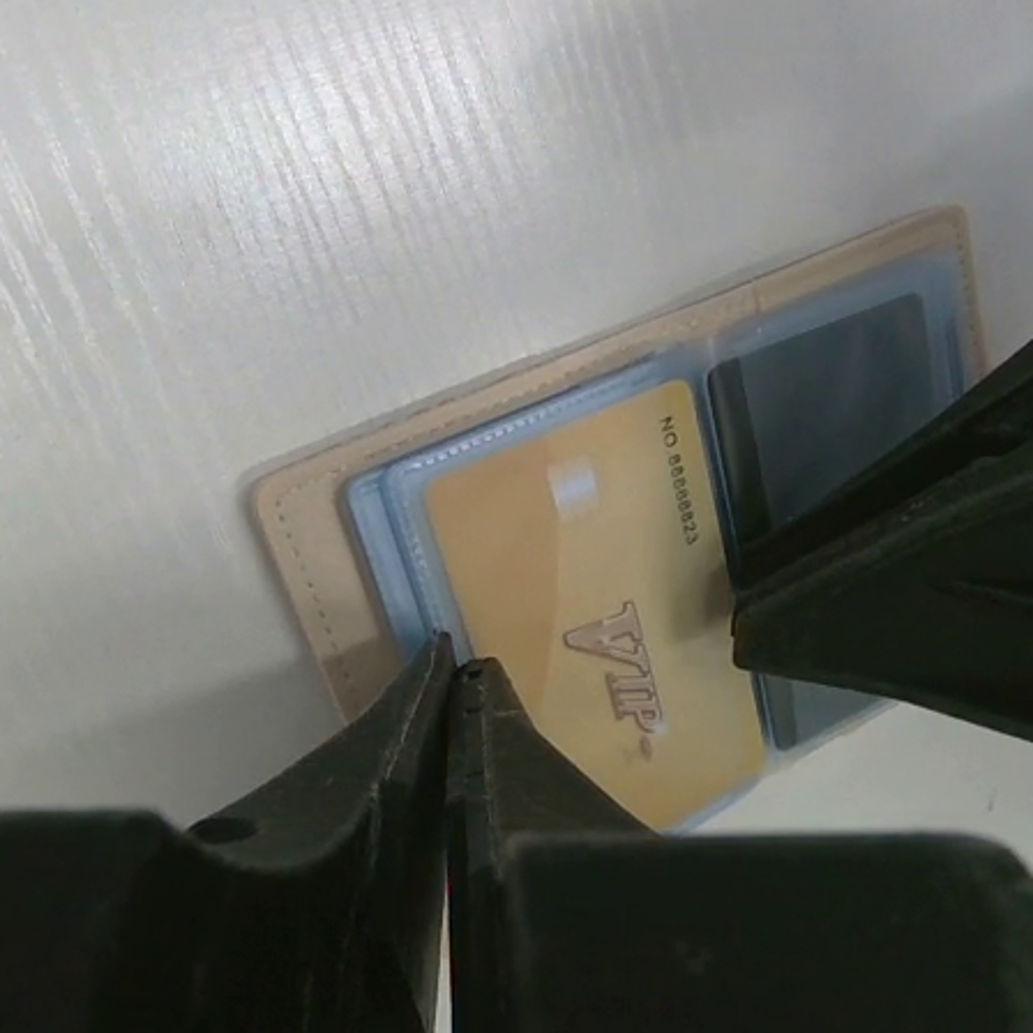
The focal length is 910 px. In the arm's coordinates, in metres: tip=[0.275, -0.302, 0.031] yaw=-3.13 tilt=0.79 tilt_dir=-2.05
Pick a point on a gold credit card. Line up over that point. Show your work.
Gold credit card: at (579, 536)
Spot straight below the gripper: (451, 678)
Error right in the picture ≈ 0.026 m
Error up in the picture ≈ 0.022 m
Picture right, in the arm's axes = (cos(yaw), sin(yaw)) = (cos(-3.13), sin(-3.13)) = (-1.000, -0.012)
Picture up, in the arm's axes = (-sin(yaw), cos(yaw)) = (0.012, -1.000)
Move = error right * picture right + error up * picture up = 0.026 * (-1.000, -0.012) + 0.022 * (0.012, -1.000) = (-0.026, -0.022) m
Target = tip + move = (0.275, -0.302) + (-0.026, -0.022) = (0.249, -0.324) m
Distance to move = sqrt((-0.026)^2 + (-0.022)^2) = 0.034 m
Lined up to begin with (within 0.02 m)? 0.034 >= 0.02, so no
